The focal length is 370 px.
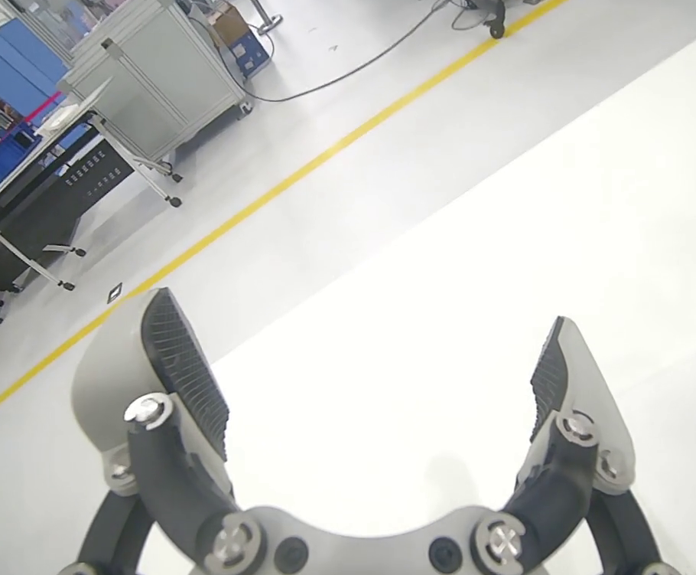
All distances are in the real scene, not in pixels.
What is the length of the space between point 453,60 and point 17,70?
633.0cm

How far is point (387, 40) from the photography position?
244.0cm

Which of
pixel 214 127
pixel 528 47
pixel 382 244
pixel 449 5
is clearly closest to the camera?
pixel 382 244

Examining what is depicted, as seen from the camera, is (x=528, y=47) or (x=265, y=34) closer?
(x=528, y=47)

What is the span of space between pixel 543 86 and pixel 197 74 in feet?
7.509

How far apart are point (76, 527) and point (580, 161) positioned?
209.9 cm

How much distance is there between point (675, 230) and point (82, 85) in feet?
10.659

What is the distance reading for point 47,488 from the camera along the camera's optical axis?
1.707 metres

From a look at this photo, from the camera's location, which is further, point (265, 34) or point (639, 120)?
point (265, 34)

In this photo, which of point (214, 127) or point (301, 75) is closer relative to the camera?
point (301, 75)

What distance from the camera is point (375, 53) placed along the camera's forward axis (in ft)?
7.859

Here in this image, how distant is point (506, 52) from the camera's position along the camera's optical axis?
171.6 centimetres

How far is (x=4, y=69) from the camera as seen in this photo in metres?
5.000

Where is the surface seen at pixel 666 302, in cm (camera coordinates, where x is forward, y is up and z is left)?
(24.2, -1.0, -23.2)

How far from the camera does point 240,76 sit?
3.287 meters

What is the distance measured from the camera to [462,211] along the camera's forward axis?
382mm

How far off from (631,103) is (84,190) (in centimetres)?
314.2

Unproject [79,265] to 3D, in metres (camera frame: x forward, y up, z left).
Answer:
(2.917, 0.170, 2.071)

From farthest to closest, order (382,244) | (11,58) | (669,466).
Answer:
(11,58) → (382,244) → (669,466)

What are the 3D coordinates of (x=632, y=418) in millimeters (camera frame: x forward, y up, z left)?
(217, -86, -187)

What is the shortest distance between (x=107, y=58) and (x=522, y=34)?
8.237 ft

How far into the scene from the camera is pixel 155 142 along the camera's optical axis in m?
2.849

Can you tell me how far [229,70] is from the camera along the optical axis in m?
2.992
